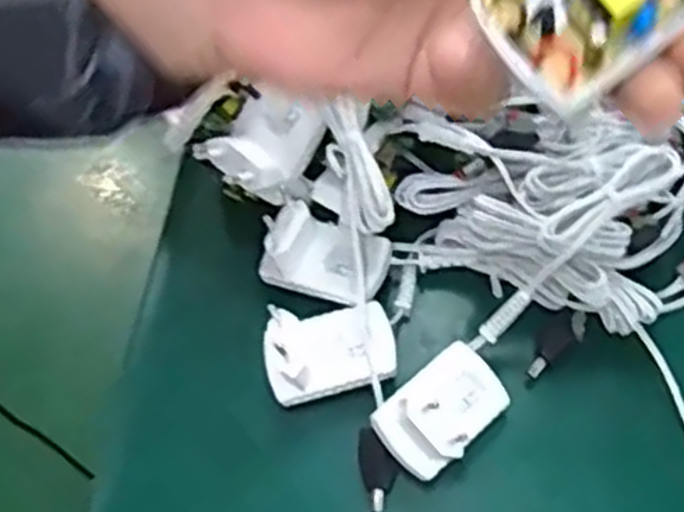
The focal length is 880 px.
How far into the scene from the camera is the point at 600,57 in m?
0.211

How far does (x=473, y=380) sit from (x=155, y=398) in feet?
0.503

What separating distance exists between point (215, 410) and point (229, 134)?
13.1 centimetres

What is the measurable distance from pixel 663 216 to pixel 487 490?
0.529ft

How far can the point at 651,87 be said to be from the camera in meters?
0.209

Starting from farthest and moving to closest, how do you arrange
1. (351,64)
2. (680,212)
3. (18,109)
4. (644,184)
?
(680,212) → (644,184) → (351,64) → (18,109)

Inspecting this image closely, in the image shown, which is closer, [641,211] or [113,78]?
[113,78]

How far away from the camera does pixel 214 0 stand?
0.241 metres

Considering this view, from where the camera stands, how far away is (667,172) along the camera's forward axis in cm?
39.2

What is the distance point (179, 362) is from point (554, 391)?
0.183 m

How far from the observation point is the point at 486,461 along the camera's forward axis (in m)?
0.411

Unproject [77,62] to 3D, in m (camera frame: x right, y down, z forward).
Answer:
(-0.057, -0.041, 0.210)

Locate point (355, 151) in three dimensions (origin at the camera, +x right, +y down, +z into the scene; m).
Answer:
(0.007, -0.046, 0.409)

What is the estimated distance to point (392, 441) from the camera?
0.384 meters

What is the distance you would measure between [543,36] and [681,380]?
10.45 inches

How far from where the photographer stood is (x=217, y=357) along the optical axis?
1.432 ft

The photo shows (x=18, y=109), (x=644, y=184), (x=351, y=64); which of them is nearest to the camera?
(x=18, y=109)

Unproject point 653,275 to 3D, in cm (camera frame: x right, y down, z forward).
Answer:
(15.6, 0.9, 42.6)

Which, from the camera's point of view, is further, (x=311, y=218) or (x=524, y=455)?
(x=311, y=218)

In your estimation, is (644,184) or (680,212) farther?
(680,212)

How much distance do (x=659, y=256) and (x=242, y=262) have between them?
0.209 metres

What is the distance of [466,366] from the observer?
0.400m

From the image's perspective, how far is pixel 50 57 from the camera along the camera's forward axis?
8.38 inches
